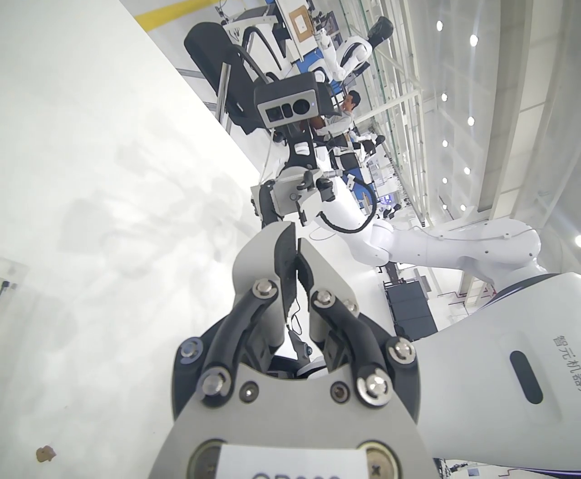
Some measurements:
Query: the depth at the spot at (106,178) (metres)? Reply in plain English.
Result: The depth is 0.24 m.
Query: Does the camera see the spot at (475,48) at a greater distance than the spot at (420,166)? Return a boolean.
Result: false
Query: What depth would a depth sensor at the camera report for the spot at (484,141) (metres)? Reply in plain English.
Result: I'd say 4.23 m.
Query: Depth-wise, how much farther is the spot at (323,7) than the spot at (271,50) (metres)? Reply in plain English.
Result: The spot at (323,7) is farther by 2.94 m.
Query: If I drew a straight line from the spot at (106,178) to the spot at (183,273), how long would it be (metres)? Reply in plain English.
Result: roughly 0.15 m
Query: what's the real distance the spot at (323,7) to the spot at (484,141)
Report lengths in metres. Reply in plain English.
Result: I get 4.28 m.
